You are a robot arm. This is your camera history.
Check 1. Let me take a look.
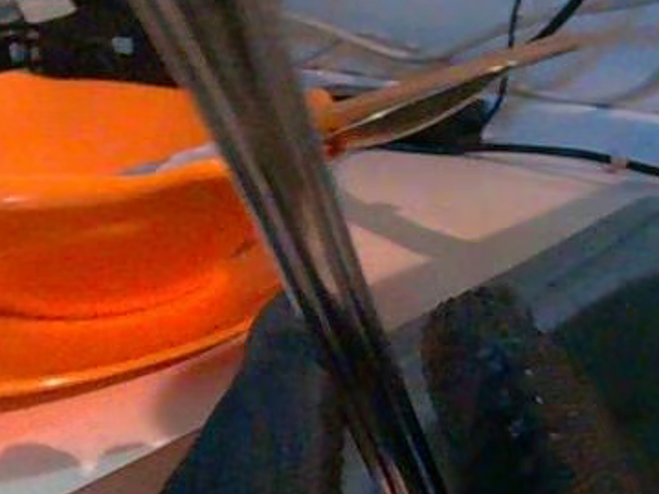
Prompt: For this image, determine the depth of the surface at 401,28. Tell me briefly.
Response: 55.9 centimeters, roughly.

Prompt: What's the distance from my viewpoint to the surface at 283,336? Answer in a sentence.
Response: The camera is 8.2 centimeters from the surface at 283,336.

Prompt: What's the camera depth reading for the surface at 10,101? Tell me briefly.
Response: Close to 31.9 centimeters.

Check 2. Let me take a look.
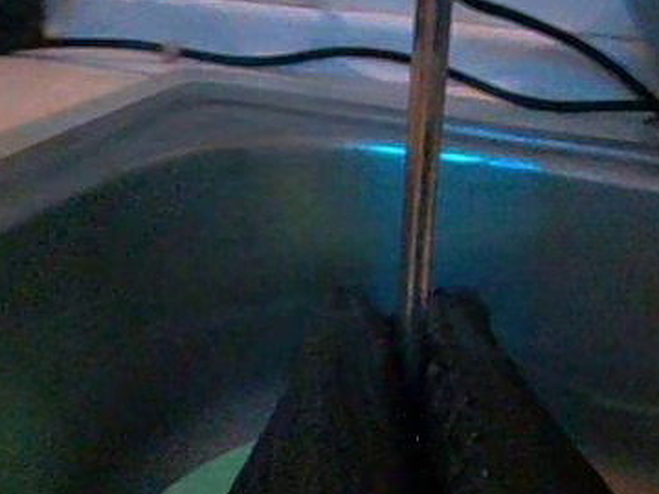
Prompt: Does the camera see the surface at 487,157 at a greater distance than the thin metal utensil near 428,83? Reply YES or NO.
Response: YES.

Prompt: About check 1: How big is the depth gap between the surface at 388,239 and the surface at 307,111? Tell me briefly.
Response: Something like 27.3 centimeters.

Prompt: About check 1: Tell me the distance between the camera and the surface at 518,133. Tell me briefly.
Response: 50.8 centimeters.

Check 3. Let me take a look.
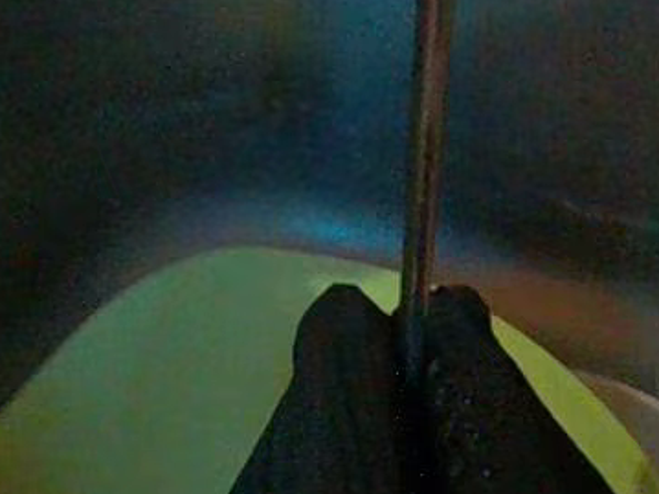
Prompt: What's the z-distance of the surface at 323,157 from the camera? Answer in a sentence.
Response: Its depth is about 34.0 centimeters.

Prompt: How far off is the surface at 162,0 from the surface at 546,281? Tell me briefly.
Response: Around 20.8 centimeters.

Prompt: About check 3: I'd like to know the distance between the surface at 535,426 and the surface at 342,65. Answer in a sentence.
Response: The distance is about 26.7 centimeters.

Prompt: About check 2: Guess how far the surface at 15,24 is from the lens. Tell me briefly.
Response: 46.2 centimeters or so.

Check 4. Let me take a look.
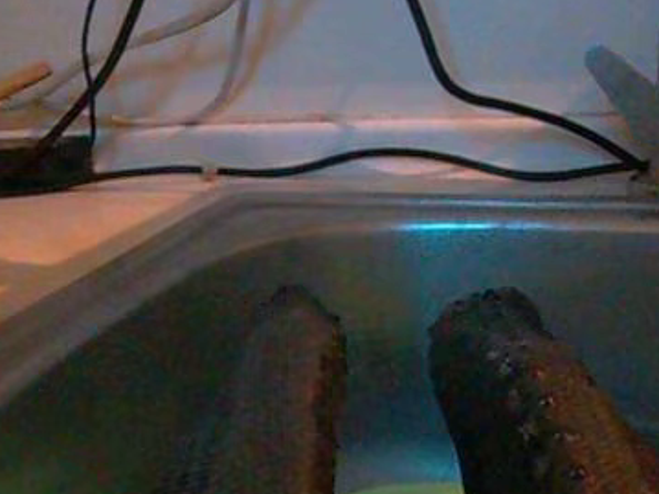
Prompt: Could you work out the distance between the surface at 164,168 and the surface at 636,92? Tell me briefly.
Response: Around 31.5 centimeters.

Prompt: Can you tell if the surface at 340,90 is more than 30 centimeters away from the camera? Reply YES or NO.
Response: YES.

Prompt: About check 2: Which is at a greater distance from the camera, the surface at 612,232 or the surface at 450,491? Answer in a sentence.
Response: I think the surface at 612,232.

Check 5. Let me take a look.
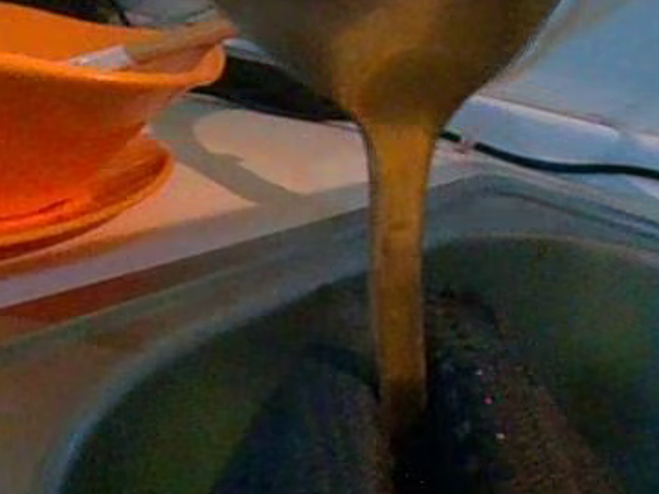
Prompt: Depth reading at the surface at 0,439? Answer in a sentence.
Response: I'd estimate 15.1 centimeters.

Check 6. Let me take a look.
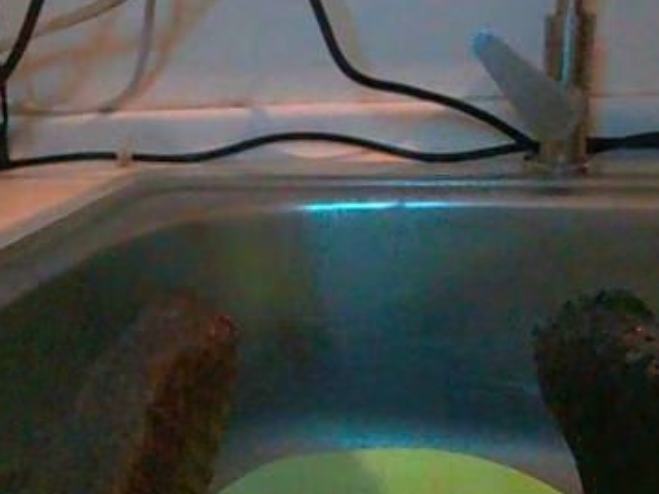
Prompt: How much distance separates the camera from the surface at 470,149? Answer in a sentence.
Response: Its depth is about 46.9 centimeters.

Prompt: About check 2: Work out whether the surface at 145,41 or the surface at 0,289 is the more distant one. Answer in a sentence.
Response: The surface at 145,41 is farther.

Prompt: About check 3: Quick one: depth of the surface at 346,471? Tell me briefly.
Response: Looks like 6.3 centimeters.

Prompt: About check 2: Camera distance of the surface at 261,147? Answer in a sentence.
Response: That's 34.7 centimeters.

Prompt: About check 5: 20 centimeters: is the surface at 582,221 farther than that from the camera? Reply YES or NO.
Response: YES.

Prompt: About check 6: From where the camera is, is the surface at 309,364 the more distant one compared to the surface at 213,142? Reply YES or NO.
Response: NO.

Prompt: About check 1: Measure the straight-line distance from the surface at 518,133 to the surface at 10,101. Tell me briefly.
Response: Close to 32.9 centimeters.

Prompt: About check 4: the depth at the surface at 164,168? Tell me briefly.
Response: Depth: 52.6 centimeters.

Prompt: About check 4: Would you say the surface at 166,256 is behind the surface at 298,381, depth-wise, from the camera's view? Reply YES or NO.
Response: YES.

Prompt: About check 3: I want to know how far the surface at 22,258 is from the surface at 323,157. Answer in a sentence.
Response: It comes to 13.9 centimeters.

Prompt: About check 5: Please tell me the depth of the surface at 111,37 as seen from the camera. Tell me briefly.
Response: Approximately 32.5 centimeters.

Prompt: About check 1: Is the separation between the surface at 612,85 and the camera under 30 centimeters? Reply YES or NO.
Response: NO.

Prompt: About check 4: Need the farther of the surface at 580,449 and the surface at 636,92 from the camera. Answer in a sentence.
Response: That would be the surface at 636,92.

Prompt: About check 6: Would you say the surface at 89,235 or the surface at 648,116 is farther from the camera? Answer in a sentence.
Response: The surface at 648,116 is further away.

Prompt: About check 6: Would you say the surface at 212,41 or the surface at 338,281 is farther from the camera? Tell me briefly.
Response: Probably the surface at 212,41.

